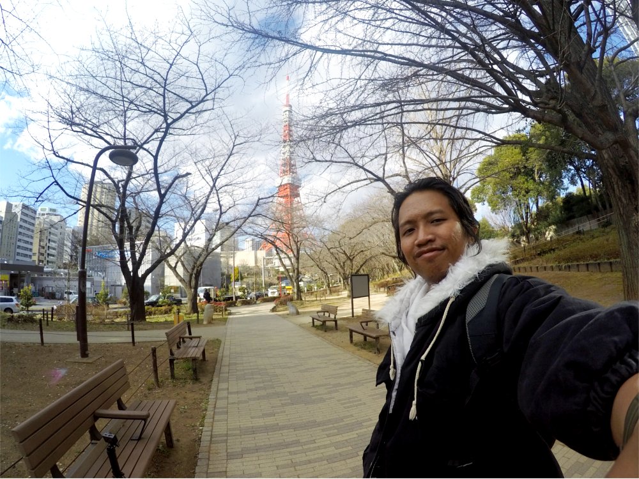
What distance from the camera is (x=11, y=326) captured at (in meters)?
12.5

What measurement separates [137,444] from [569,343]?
3.34m

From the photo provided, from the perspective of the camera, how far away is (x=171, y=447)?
348cm

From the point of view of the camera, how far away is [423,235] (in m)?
1.33

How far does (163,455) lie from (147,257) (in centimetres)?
2257

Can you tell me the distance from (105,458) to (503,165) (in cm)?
2383

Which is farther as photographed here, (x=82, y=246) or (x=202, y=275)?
(x=202, y=275)

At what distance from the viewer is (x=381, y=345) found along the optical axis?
866cm

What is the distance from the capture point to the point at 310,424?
13.1ft

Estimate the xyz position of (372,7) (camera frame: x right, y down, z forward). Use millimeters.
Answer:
(781, -3440, 4730)

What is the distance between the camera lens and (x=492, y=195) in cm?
2902

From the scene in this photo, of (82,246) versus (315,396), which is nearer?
(315,396)

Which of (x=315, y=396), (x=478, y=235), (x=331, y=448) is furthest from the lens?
(x=315, y=396)

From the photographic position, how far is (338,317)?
15.9 meters

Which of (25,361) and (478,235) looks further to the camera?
(25,361)

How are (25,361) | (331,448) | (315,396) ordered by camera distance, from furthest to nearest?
(25,361), (315,396), (331,448)

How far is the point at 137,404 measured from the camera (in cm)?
371

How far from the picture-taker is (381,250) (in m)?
27.4

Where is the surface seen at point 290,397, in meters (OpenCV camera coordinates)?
(-0.46, 2.52, 5.09)

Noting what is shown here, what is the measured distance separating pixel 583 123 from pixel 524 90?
1181 millimetres

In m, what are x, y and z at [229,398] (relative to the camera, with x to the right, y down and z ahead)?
(-1.44, 2.56, 5.12)

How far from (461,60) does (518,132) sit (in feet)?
12.2

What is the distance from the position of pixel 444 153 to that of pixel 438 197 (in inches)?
370
